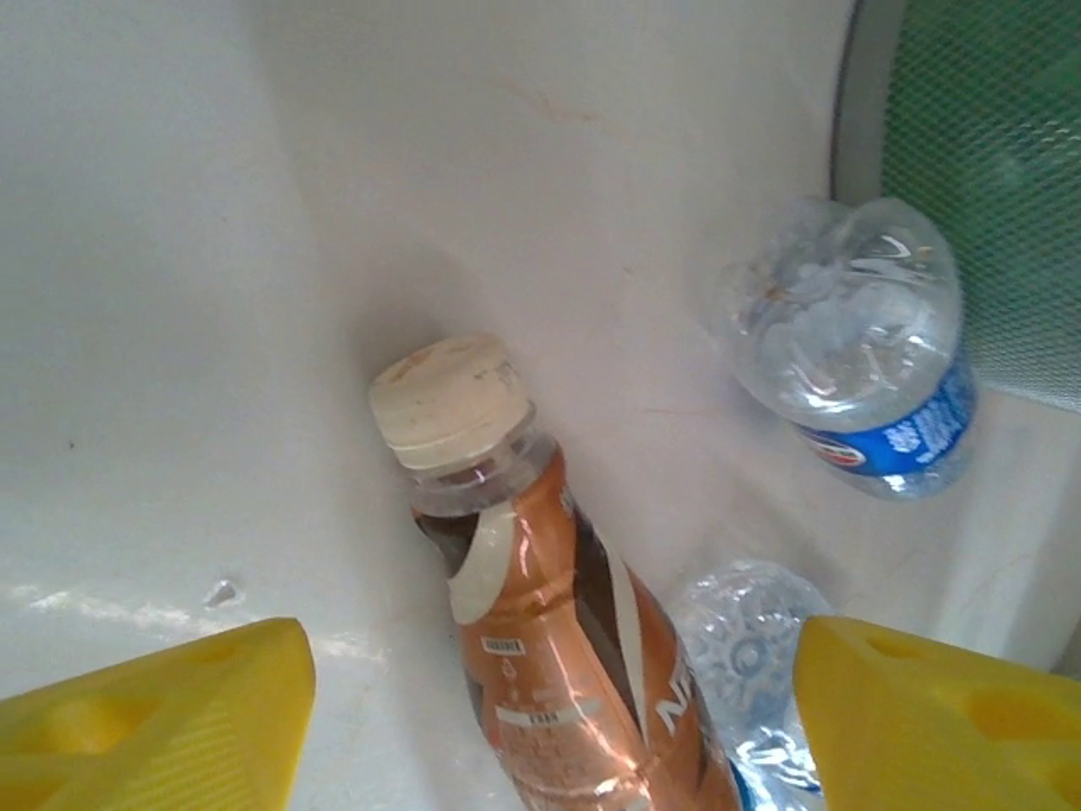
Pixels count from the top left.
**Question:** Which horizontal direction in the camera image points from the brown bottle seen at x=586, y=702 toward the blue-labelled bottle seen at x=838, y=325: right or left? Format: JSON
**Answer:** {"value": "right"}

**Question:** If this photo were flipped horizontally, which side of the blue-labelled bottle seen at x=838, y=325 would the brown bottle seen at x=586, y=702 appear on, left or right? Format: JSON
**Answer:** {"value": "right"}

